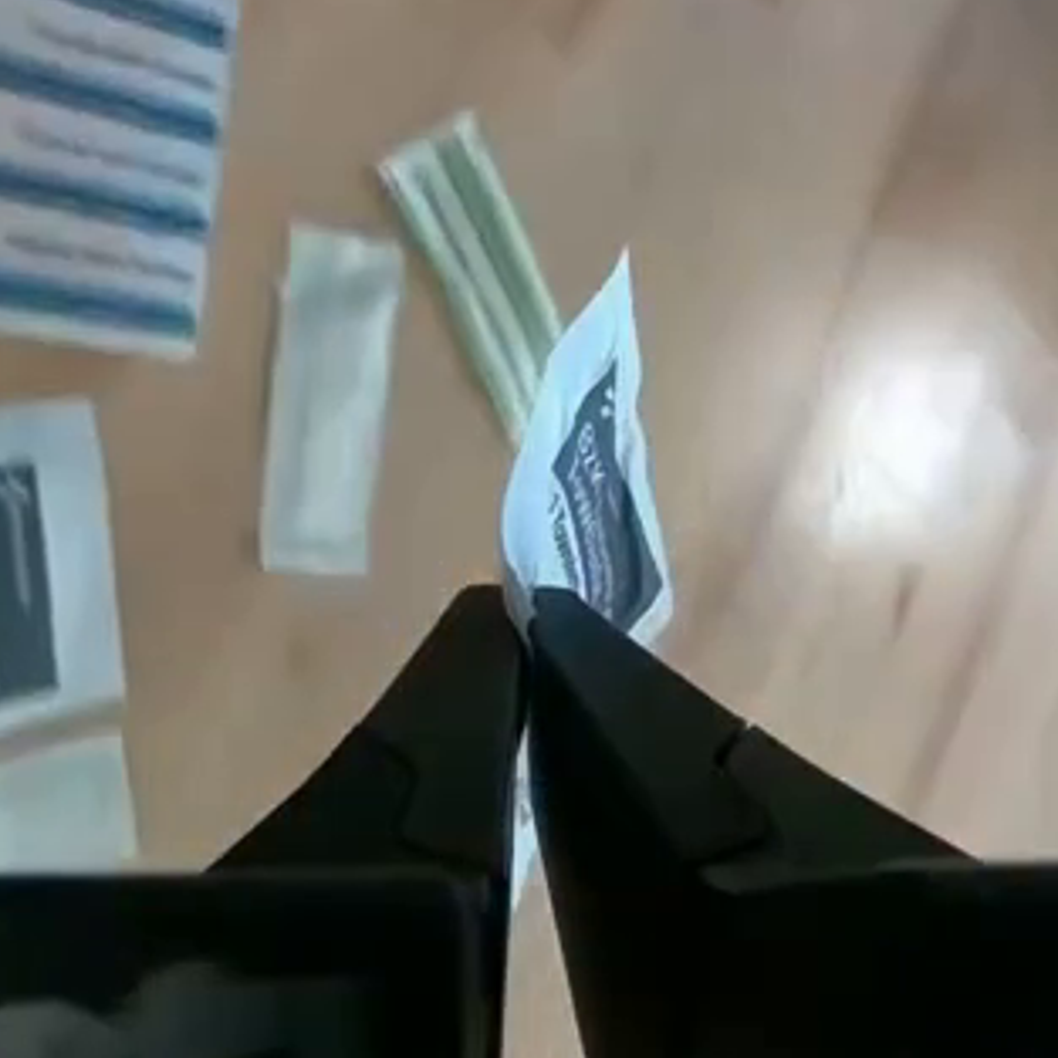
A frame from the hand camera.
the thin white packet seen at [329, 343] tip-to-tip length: 0.060 meters
